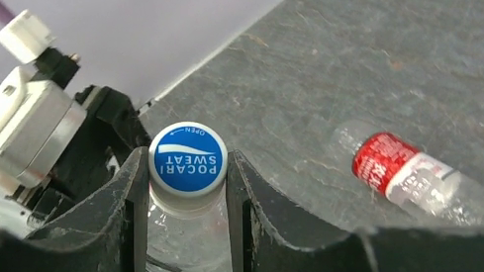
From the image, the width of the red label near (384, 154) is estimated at 6 cm.
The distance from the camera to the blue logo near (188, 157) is 14 cm.
